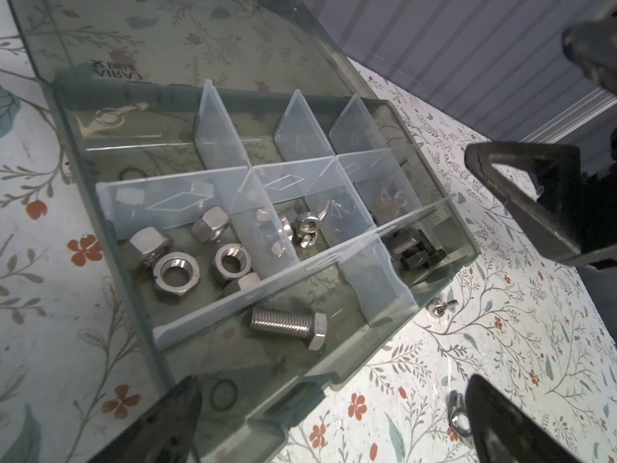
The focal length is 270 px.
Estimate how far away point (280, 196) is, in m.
0.219
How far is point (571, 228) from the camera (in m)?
0.144
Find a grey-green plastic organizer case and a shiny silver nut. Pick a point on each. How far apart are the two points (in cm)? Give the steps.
Grey-green plastic organizer case: pixel (172, 149), depth ≈ 19.8 cm
Shiny silver nut: pixel (209, 227), depth ≈ 16.5 cm
Difference in the image plane ≈ 7.0 cm
Depth difference = 19.8 - 16.5 = 3.3 cm
Distance = √(difference in the image plane² + depth difference²) = √(7.0² + 3.3²) = 7.7 cm
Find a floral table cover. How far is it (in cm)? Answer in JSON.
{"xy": [53, 384], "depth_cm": 12.2}
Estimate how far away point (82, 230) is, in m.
0.152
